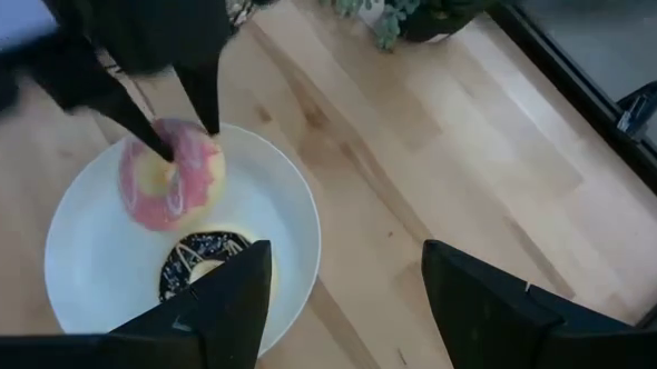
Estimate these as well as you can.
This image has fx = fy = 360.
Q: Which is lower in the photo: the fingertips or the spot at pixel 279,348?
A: The spot at pixel 279,348.
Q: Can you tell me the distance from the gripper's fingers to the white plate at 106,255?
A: ~0.236m.
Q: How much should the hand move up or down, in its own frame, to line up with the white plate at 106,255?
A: Down: 0.079m.
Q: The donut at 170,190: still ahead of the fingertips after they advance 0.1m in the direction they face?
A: Yes.
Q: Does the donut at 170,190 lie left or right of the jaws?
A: Left.
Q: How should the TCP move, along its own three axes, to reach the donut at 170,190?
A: Left: 0.114m, down: 0.027m, forward: 0.138m.
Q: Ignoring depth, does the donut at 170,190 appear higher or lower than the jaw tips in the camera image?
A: Higher.
